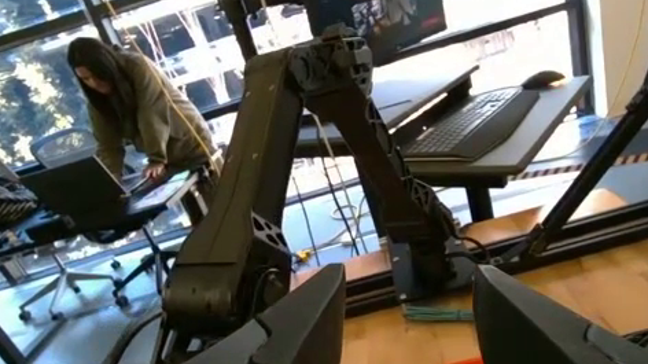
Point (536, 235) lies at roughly 0.61 meters from the camera.
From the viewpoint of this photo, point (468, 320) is 0.57 meters away.
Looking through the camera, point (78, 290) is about 3.31 meters away.
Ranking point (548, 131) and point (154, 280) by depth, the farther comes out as point (154, 280).
